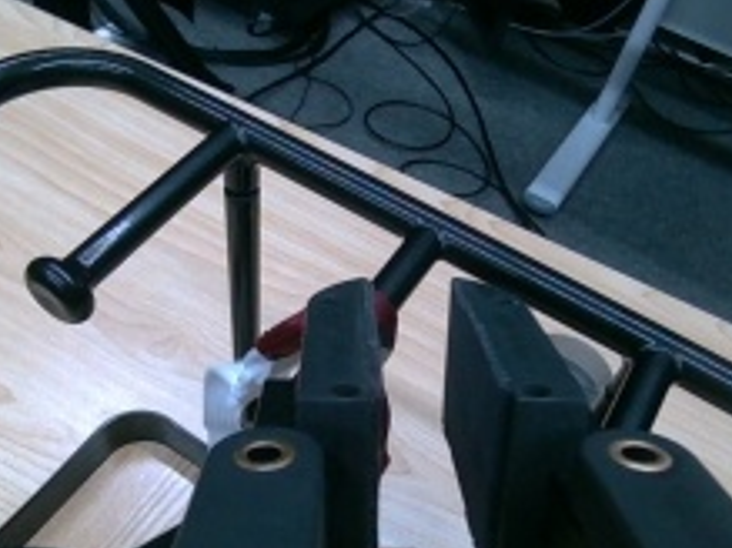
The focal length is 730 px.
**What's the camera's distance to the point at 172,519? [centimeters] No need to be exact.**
About 27 centimeters.

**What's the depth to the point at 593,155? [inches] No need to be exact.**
About 60 inches.

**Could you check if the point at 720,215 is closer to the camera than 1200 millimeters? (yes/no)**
No.

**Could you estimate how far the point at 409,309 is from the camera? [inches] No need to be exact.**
About 15 inches.

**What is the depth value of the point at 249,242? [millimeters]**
About 168 millimeters.

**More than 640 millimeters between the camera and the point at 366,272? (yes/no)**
No.

